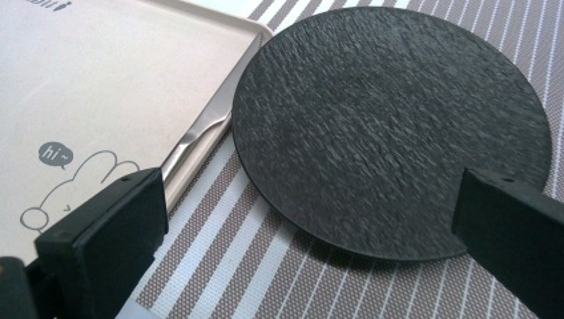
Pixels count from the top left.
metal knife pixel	(212, 112)
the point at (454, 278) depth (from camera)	16.6 cm
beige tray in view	yes
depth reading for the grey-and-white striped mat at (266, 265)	17.6 cm
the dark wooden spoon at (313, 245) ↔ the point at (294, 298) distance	no dark wooden spoon visible
